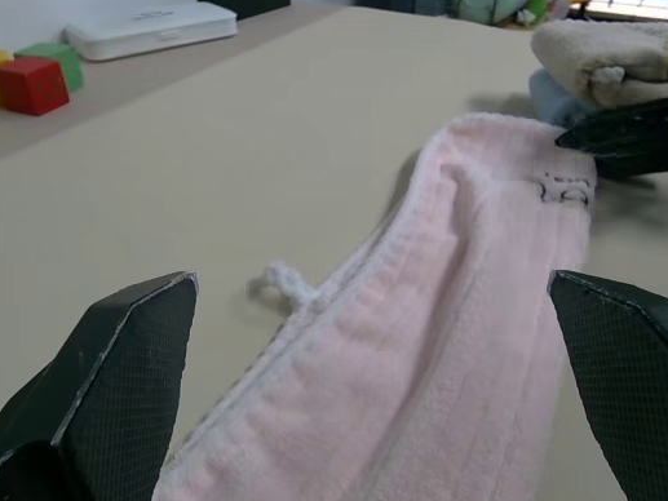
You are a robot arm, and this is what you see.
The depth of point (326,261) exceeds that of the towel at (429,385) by 6.7 cm.
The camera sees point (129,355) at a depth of 7.1 cm.
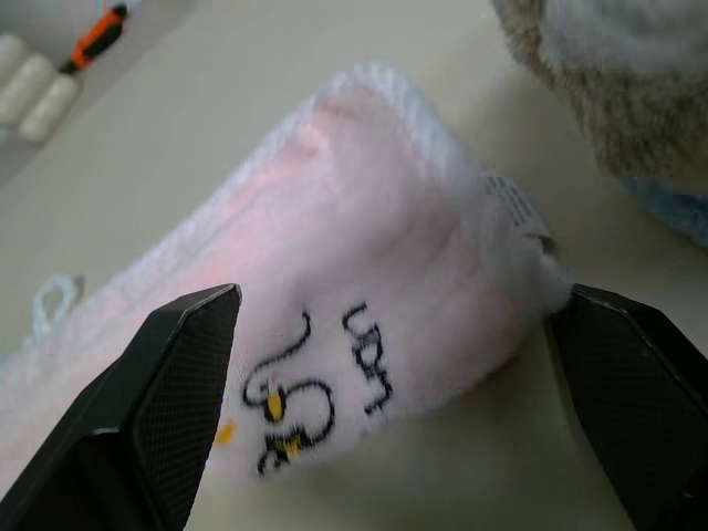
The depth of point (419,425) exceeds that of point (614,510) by 2.1 cm.
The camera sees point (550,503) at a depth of 8.0 cm.
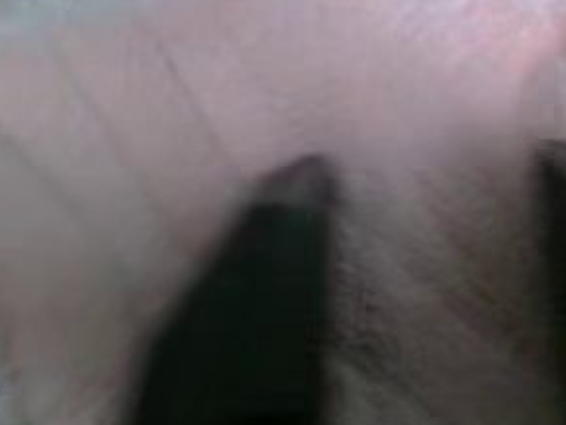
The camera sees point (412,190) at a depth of 9.9 cm.
